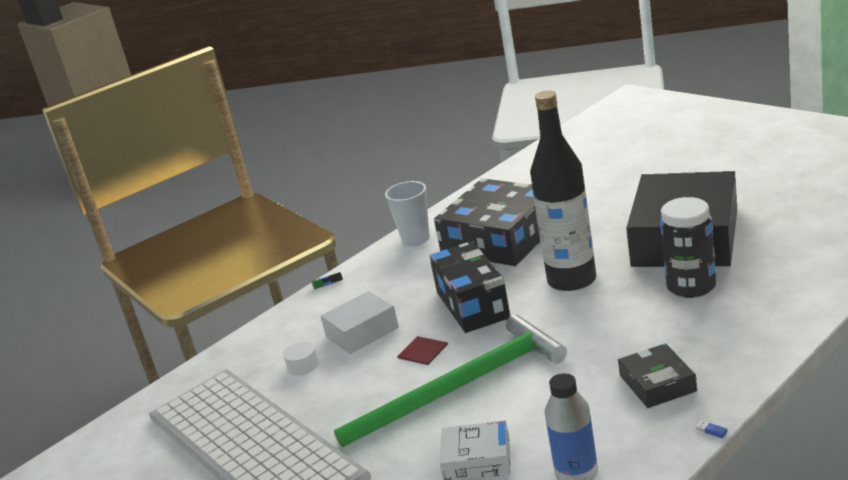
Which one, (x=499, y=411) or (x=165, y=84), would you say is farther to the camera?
(x=165, y=84)

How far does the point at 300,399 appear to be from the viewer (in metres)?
1.542

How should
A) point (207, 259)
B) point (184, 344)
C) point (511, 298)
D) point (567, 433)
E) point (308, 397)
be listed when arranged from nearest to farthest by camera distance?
1. point (567, 433)
2. point (308, 397)
3. point (511, 298)
4. point (184, 344)
5. point (207, 259)

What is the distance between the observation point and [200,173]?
165.67 inches

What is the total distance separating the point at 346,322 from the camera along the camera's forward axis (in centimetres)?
162.2

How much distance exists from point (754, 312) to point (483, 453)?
459 mm

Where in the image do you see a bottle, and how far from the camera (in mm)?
[561, 203], 1589 mm

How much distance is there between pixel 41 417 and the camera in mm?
2930

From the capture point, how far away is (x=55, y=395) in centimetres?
301.3

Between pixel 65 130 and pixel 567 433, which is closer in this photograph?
pixel 567 433

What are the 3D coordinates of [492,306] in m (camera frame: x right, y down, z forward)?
(0.099, 0.096, 1.604)

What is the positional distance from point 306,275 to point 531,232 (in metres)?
1.658

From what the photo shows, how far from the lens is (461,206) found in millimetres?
1821

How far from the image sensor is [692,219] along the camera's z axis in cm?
151.8

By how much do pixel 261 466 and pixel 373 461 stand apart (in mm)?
142

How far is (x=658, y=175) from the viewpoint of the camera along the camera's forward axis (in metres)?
1.781

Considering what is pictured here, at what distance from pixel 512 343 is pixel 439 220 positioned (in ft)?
1.118

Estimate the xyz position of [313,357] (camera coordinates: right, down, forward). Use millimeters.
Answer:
(-159, 169, 1595)

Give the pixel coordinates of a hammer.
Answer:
(455, 379)
